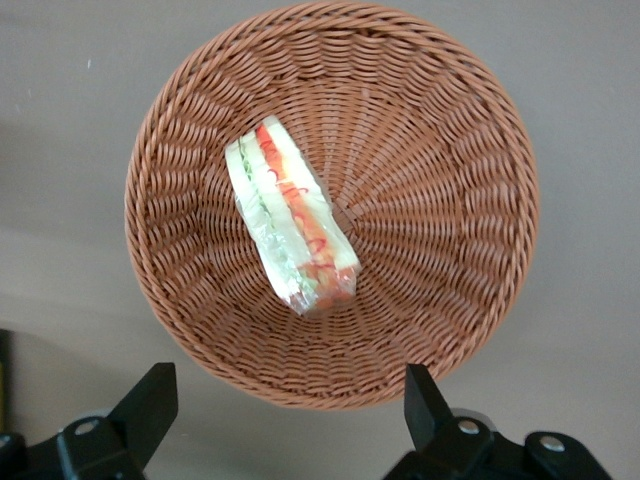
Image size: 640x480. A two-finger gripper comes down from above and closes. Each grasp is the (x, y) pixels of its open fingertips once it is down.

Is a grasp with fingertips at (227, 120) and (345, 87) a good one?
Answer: No

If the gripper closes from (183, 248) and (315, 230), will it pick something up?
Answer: No

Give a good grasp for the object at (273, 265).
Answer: [[228, 251], [354, 189]]

